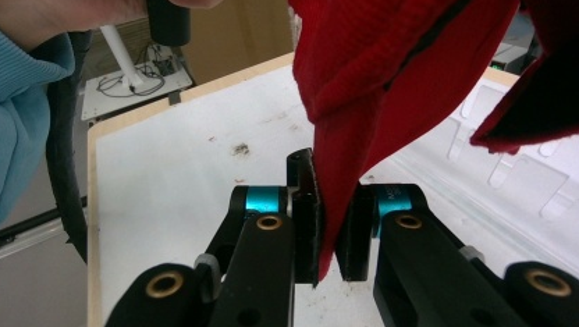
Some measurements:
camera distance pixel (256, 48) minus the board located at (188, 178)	164.8 cm.
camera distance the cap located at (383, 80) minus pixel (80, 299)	-101.5 cm.
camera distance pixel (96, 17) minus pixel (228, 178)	-16.7 cm.
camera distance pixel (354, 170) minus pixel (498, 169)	-15.0 cm.
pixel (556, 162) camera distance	25.2 cm.
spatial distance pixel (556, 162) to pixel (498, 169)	7.0 cm.
